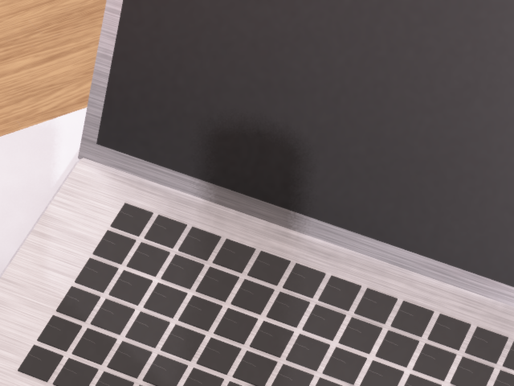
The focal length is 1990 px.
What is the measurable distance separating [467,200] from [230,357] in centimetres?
13.6

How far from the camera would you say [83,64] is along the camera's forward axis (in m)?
2.02

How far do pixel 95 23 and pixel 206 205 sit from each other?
3.548 feet

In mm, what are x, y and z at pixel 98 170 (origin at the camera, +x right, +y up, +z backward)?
(-82, 12, -1021)

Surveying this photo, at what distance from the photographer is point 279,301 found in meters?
0.96

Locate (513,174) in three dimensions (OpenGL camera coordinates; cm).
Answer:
(12.1, 0.9, -94.0)

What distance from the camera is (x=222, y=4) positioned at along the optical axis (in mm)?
974

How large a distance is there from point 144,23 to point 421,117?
0.15 meters

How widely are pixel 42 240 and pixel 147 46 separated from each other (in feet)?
0.36

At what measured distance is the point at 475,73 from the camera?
36.77 inches

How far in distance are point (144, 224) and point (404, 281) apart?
0.13m

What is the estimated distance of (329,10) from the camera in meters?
0.95

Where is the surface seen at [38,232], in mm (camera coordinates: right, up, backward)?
(-110, -20, -997)

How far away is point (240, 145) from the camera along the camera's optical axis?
3.249 ft

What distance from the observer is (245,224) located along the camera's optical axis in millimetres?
995

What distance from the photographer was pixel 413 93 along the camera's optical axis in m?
0.95

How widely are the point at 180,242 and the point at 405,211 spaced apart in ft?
0.37

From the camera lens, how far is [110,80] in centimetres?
100.8
